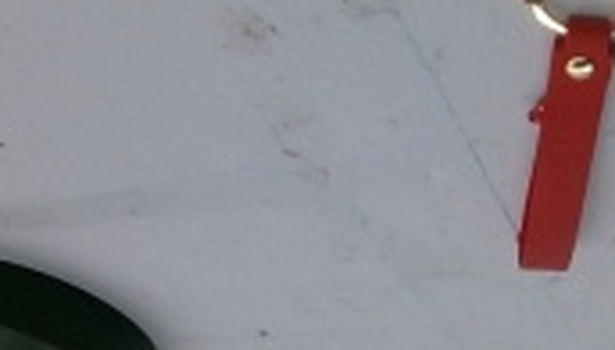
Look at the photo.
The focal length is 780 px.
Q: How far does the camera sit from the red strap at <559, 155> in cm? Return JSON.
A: {"value_cm": 23.1}
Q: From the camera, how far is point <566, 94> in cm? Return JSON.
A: {"value_cm": 21.4}
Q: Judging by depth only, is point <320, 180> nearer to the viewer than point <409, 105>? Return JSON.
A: {"value": false}
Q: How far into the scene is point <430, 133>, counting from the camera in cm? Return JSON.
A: {"value_cm": 24.9}
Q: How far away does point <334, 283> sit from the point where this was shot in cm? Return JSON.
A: {"value_cm": 33.6}
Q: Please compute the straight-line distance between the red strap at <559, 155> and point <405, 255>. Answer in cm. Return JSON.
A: {"value_cm": 9.4}
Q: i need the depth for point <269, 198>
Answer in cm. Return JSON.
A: {"value_cm": 29.6}
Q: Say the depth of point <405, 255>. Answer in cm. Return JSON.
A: {"value_cm": 30.9}
